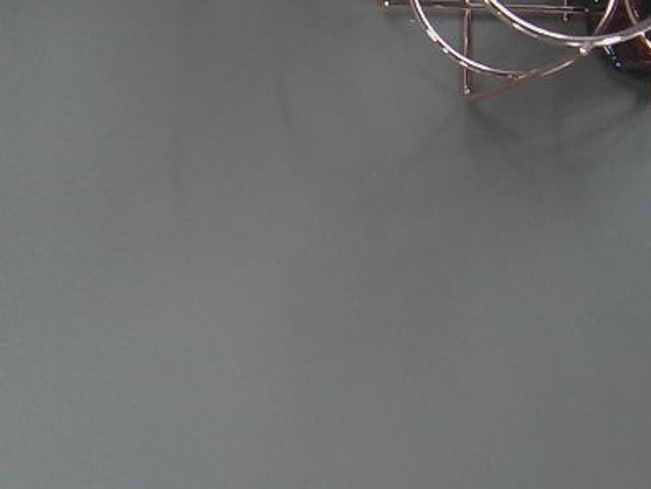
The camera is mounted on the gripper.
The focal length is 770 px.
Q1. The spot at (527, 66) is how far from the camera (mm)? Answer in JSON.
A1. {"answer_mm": 377}

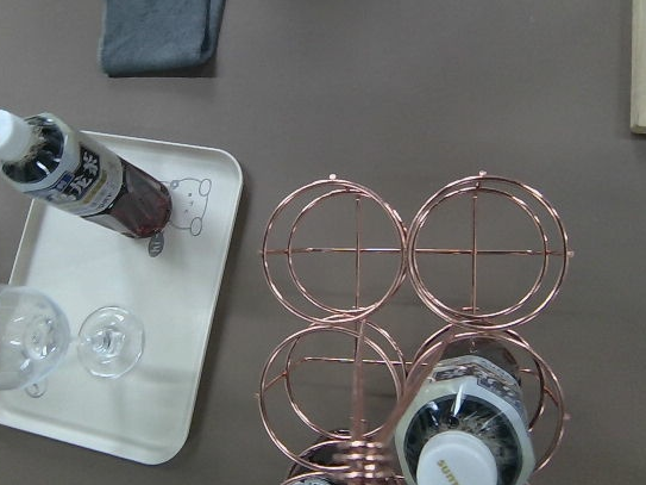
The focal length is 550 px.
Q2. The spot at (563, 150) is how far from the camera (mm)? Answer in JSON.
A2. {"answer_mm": 507}

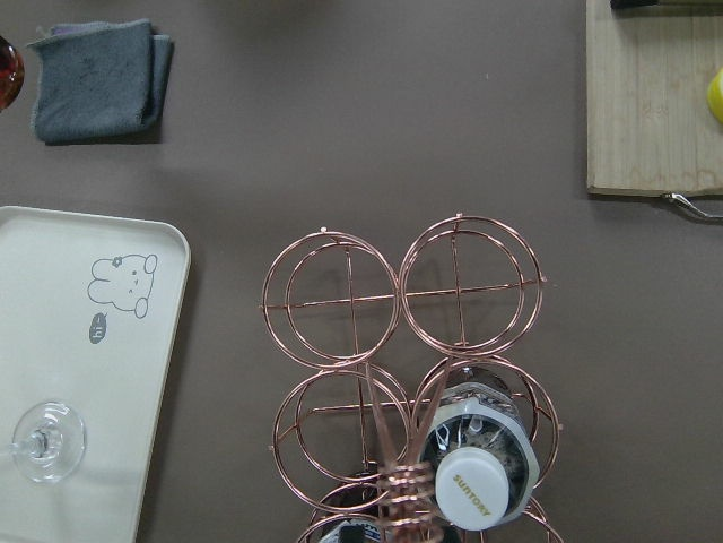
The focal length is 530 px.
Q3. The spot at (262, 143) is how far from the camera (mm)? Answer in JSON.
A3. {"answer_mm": 501}

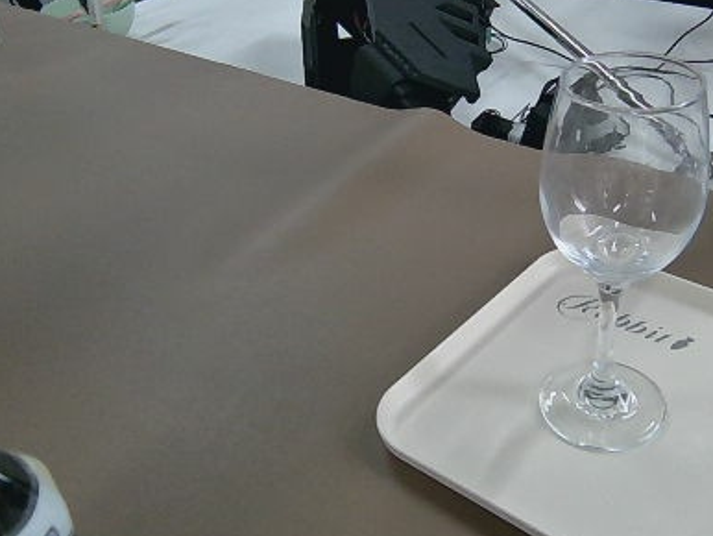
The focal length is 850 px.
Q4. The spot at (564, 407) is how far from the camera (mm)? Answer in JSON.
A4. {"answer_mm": 471}

